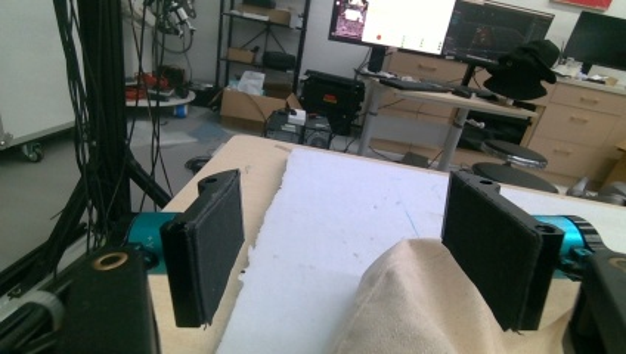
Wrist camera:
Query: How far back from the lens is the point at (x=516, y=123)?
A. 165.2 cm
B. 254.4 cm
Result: B.
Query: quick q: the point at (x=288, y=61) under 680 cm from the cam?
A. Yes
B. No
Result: A.
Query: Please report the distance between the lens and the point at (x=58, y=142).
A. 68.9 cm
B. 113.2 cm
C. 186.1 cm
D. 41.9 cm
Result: C.
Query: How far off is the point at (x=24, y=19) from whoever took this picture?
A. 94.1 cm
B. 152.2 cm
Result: B.
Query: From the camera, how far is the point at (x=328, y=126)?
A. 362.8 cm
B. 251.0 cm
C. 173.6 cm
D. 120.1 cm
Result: C.
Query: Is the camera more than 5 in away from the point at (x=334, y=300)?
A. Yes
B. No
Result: A.
